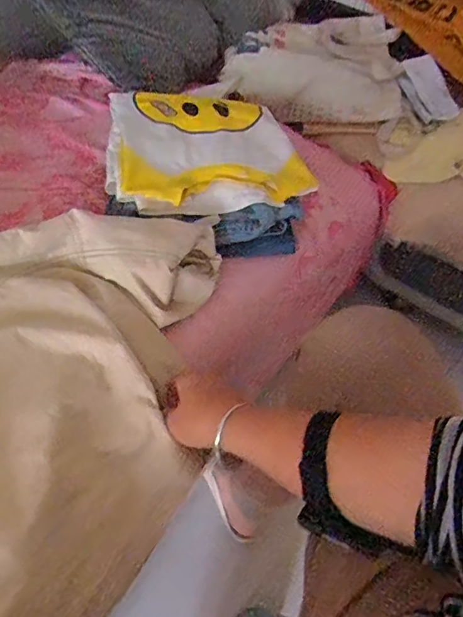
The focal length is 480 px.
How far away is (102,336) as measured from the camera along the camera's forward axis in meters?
0.501

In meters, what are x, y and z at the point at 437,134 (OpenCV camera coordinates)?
(0.370, -0.313, 0.854)

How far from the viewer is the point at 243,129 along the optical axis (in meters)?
0.685

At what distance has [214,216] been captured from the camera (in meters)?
0.610

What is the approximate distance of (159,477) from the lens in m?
0.472

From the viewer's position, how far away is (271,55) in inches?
32.23

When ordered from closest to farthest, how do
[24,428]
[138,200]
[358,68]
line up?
[24,428] → [138,200] → [358,68]

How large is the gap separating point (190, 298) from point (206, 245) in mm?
72

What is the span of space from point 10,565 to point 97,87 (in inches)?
29.88

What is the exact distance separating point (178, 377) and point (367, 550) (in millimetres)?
253

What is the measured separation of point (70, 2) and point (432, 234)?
760 mm

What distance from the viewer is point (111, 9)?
2.623 feet

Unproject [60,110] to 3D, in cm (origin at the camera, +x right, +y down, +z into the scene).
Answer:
(-28.9, -33.5, 80.1)

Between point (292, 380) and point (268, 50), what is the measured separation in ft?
1.920

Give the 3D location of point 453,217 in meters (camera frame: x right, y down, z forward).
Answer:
(0.405, -0.166, 0.868)

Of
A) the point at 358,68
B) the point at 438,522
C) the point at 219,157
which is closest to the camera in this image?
the point at 438,522

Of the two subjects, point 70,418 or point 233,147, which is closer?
point 70,418

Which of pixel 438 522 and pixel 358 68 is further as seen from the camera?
pixel 358 68

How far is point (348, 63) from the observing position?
859 millimetres

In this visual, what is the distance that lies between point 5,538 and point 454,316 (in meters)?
0.850

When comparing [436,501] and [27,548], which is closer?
[436,501]

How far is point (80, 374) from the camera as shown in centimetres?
48.2

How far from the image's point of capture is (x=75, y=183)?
706 mm
